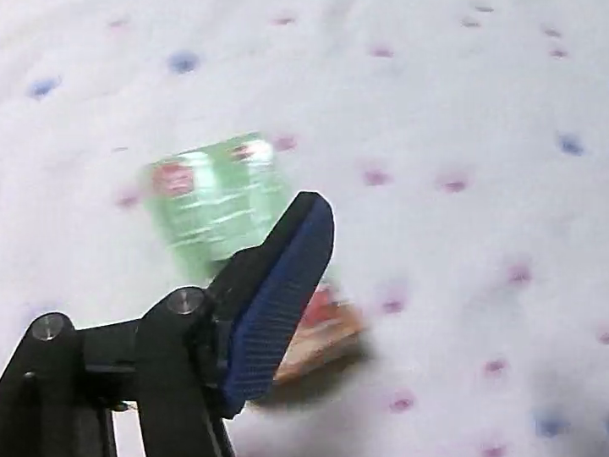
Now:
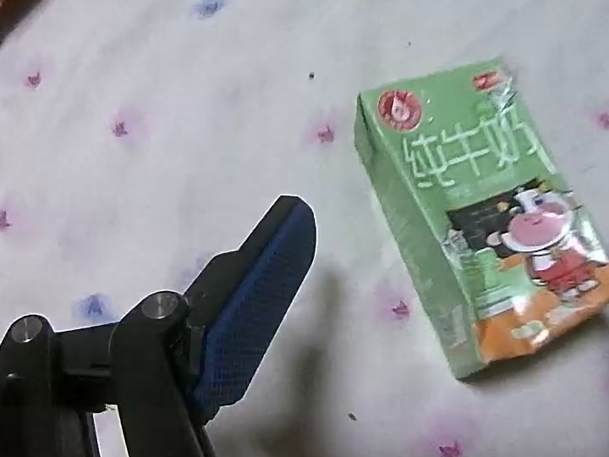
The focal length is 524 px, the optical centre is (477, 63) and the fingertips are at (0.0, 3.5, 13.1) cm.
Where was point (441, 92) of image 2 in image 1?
[209, 163]
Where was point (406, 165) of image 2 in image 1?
[172, 226]
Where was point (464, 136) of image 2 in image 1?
[228, 199]
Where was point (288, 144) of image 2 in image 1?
[99, 209]
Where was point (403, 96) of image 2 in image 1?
[177, 168]
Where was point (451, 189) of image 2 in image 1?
[214, 244]
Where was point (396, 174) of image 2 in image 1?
[169, 234]
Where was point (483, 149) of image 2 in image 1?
[243, 209]
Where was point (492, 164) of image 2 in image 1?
[249, 223]
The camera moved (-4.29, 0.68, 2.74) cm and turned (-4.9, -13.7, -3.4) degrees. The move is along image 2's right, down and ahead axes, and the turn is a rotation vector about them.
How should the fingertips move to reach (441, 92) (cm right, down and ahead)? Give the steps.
Same point in image 1: (209, 163)
Lens distortion: too large to triangulate
Depth ≈ 15.3 cm
Right of the camera = (x - centre x) · depth / focal length = (441 - 477) · 15.3 / 524 = -1.1 cm
Down from the camera = (y - centre y) · depth / focal length = (92 - 63) · 15.3 / 524 = 0.8 cm
Offset = (right, down, depth) - fingertips = (-1.1, 0.8, 15.3) - (0.0, 3.5, 13.1) = (-1.1, -2.7, 2.2) cm
If I closed now, would that point be between the fingertips? no
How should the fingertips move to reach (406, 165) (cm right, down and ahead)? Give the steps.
Same point in image 1: (172, 226)
Lens distortion: too large to triangulate
Depth ≈ 13.9 cm
Right of the camera = (x - centre x) · depth / focal length = (406 - 477) · 13.9 / 524 = -1.9 cm
Down from the camera = (y - centre y) · depth / focal length = (165 - 63) · 13.9 / 524 = 2.7 cm
Offset = (right, down, depth) - fingertips = (-1.9, 2.7, 13.9) - (0.0, 3.5, 13.1) = (-1.9, -0.8, 0.8) cm
If I closed now, would that point be between the fingertips? maybe
